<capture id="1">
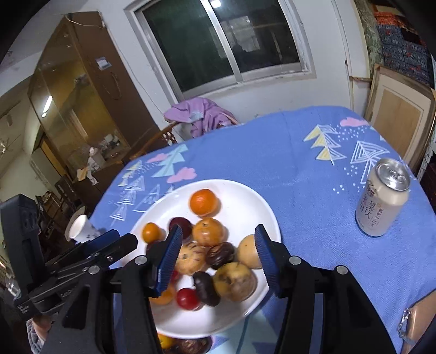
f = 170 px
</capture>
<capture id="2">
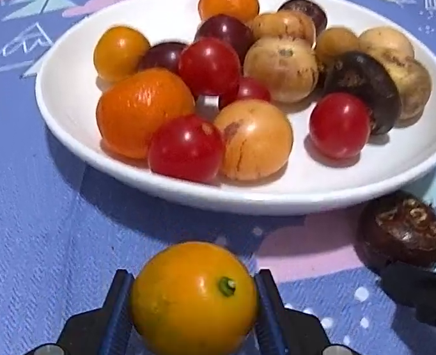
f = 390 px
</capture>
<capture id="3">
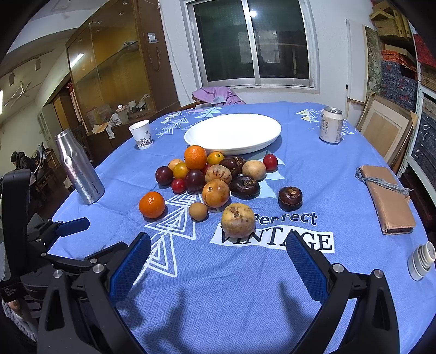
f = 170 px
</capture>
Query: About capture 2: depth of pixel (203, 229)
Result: 17.4 cm
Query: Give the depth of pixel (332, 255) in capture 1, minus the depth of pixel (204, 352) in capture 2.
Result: 6.6 cm
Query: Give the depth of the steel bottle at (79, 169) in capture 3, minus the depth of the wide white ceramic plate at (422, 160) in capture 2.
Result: 13.1 cm
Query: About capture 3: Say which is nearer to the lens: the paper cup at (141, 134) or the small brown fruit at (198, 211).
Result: the small brown fruit
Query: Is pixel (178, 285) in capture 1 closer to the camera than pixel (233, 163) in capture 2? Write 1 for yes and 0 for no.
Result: 0
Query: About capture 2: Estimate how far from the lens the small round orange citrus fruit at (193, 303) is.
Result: 9.6 cm
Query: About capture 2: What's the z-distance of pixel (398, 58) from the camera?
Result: 20.6 cm
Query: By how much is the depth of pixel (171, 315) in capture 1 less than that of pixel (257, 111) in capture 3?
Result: 44.9 cm
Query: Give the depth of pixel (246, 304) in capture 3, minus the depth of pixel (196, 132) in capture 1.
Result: -91.1 cm
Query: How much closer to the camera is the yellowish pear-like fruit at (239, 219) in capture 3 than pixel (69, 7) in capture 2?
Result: 17.1 cm
